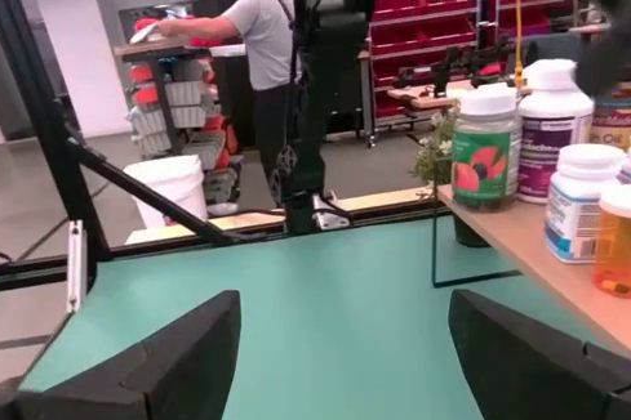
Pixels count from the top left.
Teleop check — nudging the hand 67 cm forward, would it still be short of the large white cap @ (489, 101)?
=> Nope.
Is the target, the large white cap @ (489, 101), left or right of where the fingers are? Tell me briefly.
=> Confirmed: right.
